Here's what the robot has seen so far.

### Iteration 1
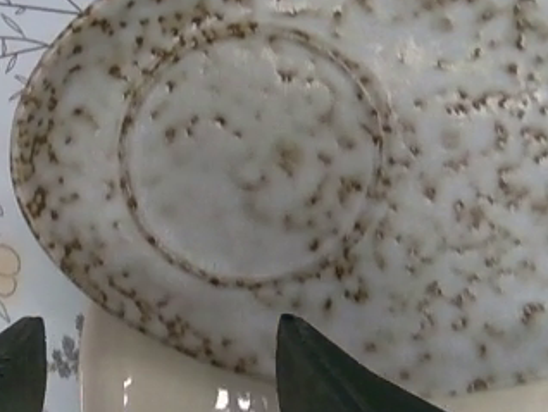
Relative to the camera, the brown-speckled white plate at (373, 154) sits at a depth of 17.5 cm.

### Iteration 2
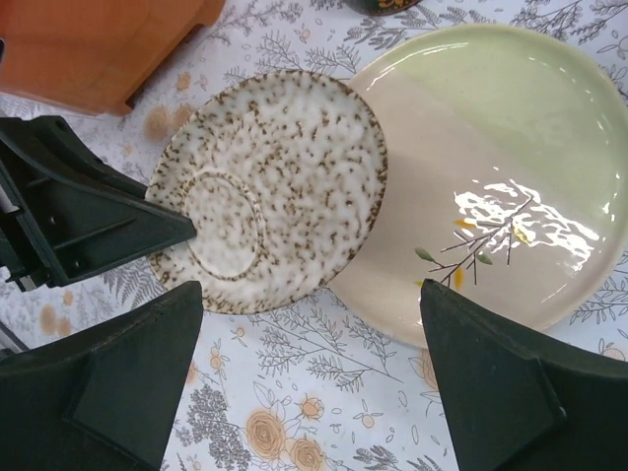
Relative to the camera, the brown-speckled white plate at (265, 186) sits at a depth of 20.4 cm.
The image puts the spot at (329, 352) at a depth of 29.9 cm.

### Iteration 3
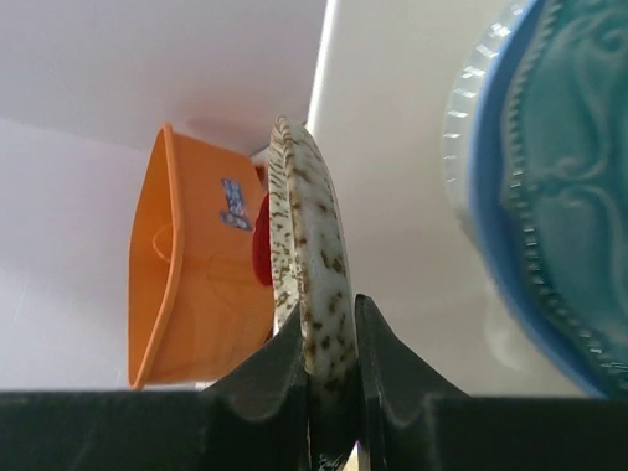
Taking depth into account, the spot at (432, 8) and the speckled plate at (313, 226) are 24.1 cm apart.
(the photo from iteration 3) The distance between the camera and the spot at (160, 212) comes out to 90.3 cm.
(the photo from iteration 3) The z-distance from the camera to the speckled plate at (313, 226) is 10.0 cm.
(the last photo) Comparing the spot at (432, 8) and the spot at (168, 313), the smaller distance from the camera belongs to the spot at (432, 8).
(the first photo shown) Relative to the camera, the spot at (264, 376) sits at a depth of 17.3 cm.
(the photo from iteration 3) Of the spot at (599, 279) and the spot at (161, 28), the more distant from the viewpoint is the spot at (161, 28).
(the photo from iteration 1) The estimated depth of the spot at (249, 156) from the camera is 17.6 cm.
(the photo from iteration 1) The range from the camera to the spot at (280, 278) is 18.0 cm.
